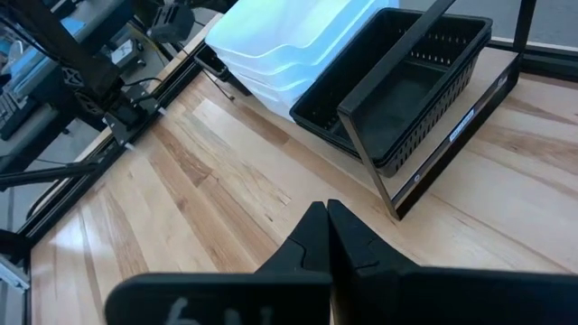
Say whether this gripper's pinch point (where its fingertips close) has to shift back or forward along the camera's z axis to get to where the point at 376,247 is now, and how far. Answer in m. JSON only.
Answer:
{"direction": "back", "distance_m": 0.040}

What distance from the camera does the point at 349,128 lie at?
186 millimetres

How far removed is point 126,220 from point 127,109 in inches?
10.55

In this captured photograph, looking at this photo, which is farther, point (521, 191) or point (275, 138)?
point (275, 138)

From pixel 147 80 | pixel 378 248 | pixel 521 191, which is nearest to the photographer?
pixel 378 248

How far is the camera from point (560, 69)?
298 millimetres

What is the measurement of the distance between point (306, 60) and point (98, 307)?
0.486 meters

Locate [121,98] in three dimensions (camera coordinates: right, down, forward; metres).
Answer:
(-0.379, -0.145, 0.646)

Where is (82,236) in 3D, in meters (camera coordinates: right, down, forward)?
(-0.426, 0.146, 0.590)

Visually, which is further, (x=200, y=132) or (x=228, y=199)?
(x=200, y=132)

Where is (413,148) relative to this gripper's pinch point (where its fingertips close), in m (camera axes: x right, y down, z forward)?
(0.102, -0.033, 0.163)

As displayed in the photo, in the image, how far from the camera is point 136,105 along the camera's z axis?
0.680m

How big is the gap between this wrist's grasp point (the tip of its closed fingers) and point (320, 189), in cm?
27.0

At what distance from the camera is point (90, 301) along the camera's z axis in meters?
0.473

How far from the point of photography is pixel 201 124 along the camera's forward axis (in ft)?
1.935

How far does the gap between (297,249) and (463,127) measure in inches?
11.29

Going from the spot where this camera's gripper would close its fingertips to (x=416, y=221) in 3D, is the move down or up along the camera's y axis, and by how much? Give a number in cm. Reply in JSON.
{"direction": "down", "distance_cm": 4.0}

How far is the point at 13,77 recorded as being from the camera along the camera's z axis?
0.968 metres

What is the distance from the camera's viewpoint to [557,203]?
252 millimetres

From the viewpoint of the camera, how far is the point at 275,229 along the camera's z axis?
1.239 ft

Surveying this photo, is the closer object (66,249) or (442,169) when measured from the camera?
(442,169)

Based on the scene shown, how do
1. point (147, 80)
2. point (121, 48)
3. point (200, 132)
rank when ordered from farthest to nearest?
point (121, 48)
point (147, 80)
point (200, 132)

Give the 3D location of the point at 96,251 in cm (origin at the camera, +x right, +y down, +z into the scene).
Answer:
(-36.4, 16.2, 53.8)

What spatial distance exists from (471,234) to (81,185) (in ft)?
2.522

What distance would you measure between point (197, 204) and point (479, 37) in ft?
1.384

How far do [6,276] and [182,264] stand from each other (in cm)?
45.1

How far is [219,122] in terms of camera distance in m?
0.565
